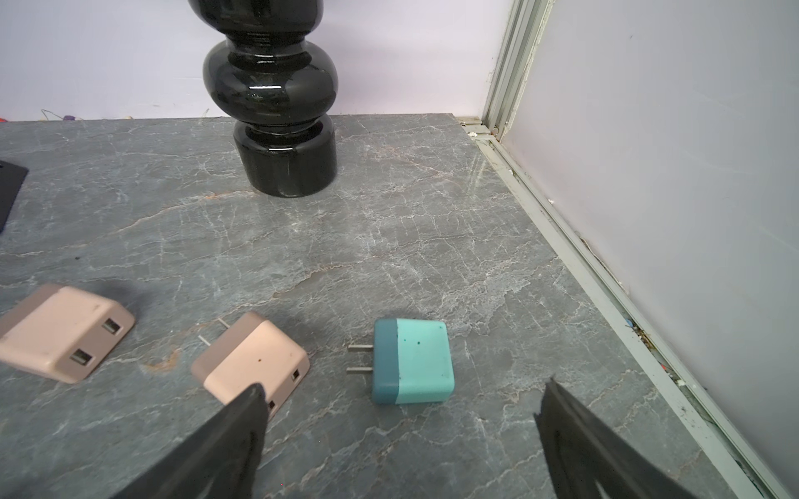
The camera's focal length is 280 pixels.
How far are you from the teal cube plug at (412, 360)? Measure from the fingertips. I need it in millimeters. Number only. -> 71
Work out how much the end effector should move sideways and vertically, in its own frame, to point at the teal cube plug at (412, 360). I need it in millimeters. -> right by 7, down by 42
